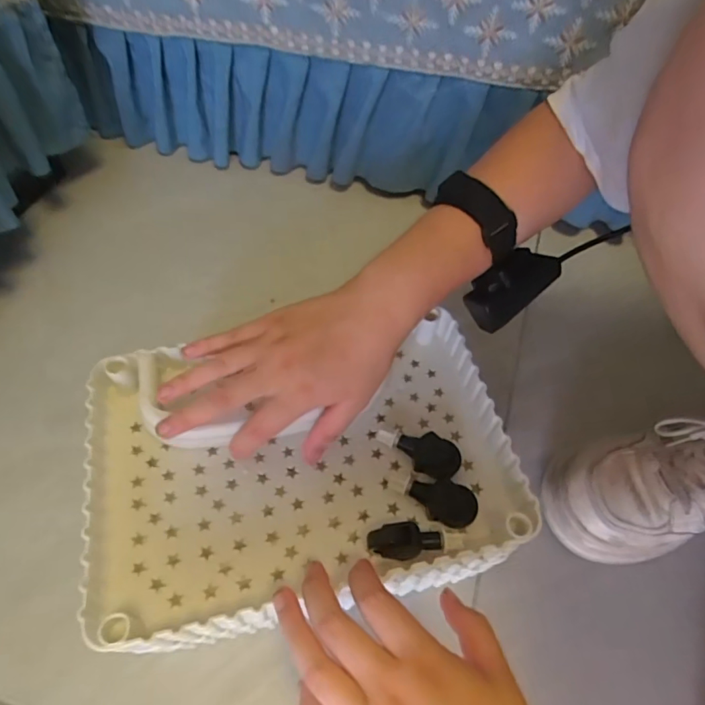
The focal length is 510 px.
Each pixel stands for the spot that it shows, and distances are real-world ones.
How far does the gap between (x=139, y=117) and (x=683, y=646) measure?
85.3 centimetres

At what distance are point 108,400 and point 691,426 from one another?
0.467m

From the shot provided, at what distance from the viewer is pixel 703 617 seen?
43.1cm

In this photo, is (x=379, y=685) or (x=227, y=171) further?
(x=227, y=171)

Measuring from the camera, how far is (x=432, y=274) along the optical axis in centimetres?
34.0

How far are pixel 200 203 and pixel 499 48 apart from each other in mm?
396

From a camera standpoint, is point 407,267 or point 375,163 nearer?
point 407,267

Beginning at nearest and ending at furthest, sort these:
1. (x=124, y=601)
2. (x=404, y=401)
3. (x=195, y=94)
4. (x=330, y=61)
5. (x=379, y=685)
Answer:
(x=379, y=685) < (x=124, y=601) < (x=404, y=401) < (x=330, y=61) < (x=195, y=94)

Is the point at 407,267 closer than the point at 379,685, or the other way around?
the point at 379,685

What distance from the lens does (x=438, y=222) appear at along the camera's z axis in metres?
0.348

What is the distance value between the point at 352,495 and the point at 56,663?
0.255m

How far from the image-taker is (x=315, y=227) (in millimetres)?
656

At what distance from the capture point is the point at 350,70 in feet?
1.868

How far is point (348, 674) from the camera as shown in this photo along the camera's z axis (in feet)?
0.835

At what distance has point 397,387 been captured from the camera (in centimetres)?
41.6

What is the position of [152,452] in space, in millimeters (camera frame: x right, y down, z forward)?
(-146, 73, 369)

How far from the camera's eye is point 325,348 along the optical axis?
329 millimetres

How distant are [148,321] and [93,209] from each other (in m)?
0.185

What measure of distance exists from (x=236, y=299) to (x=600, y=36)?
1.506 ft

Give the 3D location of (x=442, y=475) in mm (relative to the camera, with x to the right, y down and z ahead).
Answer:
(64, 88, 360)

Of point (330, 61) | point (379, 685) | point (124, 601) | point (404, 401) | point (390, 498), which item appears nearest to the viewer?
point (379, 685)

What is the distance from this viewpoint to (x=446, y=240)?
344mm

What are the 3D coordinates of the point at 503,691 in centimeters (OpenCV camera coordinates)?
(7.4, 16.5, 24.7)
